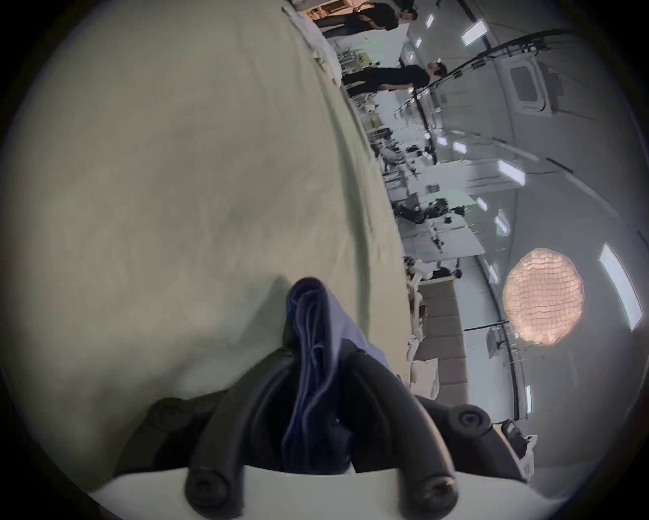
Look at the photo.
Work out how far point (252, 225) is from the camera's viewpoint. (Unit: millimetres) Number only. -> 116
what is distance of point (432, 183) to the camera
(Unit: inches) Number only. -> 202.2
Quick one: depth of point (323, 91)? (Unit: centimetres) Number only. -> 31.9
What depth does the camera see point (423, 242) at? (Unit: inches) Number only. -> 131.1
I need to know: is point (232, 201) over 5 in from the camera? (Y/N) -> N
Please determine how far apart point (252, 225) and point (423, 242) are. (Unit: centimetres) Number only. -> 376.1
